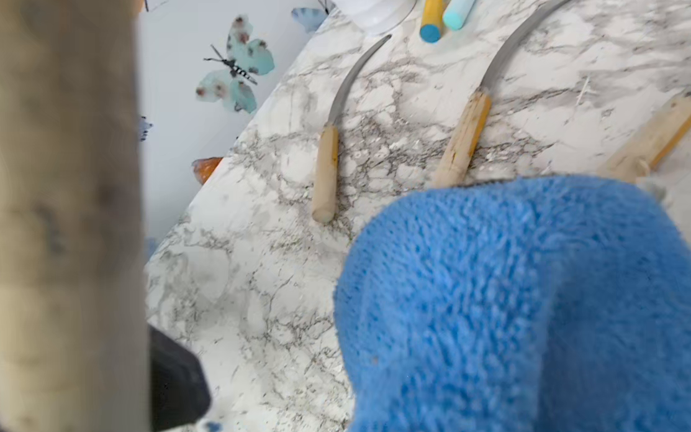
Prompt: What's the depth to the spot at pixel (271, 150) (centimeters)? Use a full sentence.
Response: The spot at pixel (271, 150) lies at roughly 60.2 centimeters from the camera.

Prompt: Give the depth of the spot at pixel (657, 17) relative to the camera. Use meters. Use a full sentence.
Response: Looking through the camera, the spot at pixel (657, 17) is about 0.300 meters away.

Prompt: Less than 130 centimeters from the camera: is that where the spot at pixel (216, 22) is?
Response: yep

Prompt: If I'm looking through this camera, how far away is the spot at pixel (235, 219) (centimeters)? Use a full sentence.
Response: Relative to the camera, the spot at pixel (235, 219) sits at a depth of 56.1 centimeters.

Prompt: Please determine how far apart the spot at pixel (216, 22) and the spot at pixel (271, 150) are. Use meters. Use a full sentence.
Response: The estimated distance from the spot at pixel (271, 150) to the spot at pixel (216, 22) is 0.249 meters.

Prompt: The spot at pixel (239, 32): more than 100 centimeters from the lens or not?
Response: nope

